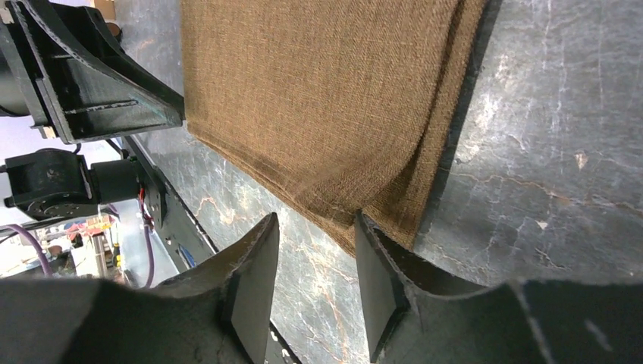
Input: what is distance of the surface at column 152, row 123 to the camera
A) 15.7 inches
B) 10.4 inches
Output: B) 10.4 inches
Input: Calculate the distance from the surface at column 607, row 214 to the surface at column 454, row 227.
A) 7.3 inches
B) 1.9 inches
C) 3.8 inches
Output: B) 1.9 inches
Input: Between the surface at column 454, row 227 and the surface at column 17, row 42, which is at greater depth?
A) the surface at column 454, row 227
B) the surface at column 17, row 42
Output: B) the surface at column 17, row 42
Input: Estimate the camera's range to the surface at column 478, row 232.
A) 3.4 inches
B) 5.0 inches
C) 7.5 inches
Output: B) 5.0 inches
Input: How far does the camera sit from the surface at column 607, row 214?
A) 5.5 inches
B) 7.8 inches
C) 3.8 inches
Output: C) 3.8 inches
